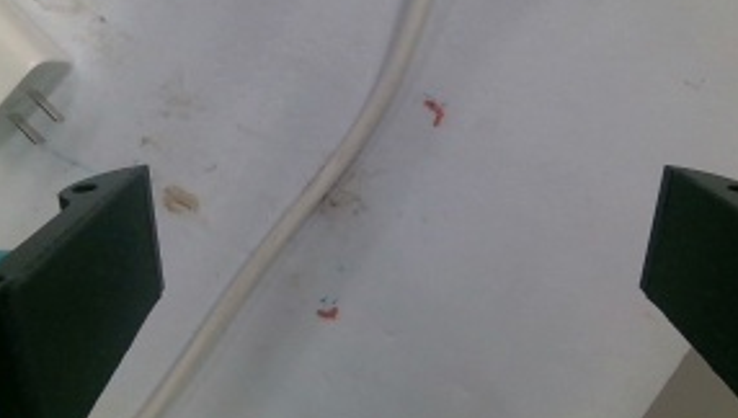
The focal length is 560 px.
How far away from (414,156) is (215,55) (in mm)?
91

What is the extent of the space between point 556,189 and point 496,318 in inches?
2.39

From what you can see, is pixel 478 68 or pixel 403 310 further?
pixel 403 310

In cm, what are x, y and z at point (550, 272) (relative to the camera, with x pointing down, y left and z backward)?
(2.6, -7.7, -24.0)

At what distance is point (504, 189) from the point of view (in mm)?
234

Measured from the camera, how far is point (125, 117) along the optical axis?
0.231 m

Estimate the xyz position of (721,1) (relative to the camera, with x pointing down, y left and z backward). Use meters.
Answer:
(-0.081, -0.136, -0.217)

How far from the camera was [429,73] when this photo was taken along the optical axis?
22.5cm

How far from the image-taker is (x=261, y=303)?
24.6cm

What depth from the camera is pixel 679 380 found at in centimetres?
24.8

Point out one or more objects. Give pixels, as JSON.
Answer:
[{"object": "cord", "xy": [321, 187]}]

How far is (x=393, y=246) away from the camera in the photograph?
0.240 metres

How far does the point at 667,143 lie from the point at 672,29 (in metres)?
0.045

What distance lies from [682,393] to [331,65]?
205 mm

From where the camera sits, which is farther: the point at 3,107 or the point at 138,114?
the point at 138,114

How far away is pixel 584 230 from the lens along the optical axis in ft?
0.775

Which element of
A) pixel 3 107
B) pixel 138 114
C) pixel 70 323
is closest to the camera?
pixel 70 323

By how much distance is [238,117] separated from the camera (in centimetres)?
23.0
